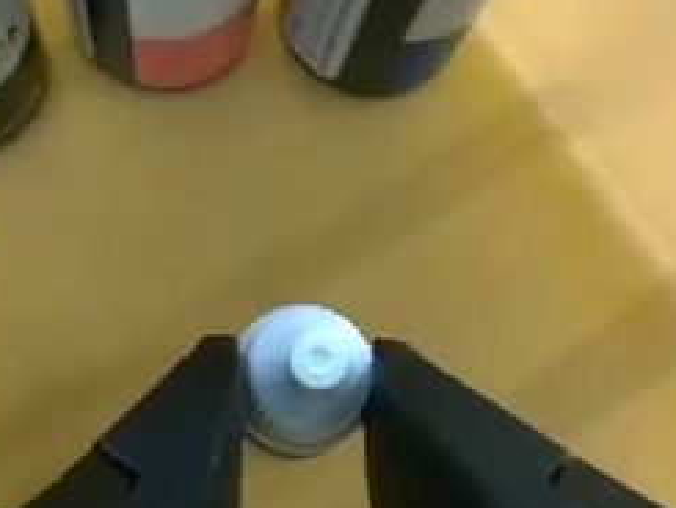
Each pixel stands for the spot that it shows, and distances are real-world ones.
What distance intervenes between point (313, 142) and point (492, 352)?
49mm

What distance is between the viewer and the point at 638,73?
0.179 metres

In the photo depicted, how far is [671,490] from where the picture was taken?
0.159 m

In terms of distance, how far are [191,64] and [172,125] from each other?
14 millimetres

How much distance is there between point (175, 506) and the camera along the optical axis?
6.7 centimetres

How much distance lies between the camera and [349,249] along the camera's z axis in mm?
159

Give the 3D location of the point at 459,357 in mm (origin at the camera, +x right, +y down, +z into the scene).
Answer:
(20, 18, 158)

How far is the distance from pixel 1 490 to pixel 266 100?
81 mm

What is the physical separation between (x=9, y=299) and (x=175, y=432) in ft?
0.261

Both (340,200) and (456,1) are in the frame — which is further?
(340,200)

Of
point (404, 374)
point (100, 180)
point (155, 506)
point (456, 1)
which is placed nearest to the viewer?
point (155, 506)

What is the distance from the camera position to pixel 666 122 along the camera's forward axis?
17.7cm

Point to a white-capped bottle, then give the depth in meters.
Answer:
[304, 382], 0.103 meters

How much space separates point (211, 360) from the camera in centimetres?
9.8

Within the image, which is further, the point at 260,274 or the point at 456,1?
the point at 260,274

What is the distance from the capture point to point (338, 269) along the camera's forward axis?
0.158 meters

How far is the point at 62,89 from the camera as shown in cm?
15.7

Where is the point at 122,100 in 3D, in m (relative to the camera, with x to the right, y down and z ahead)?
(-0.039, -0.028, 0.159)
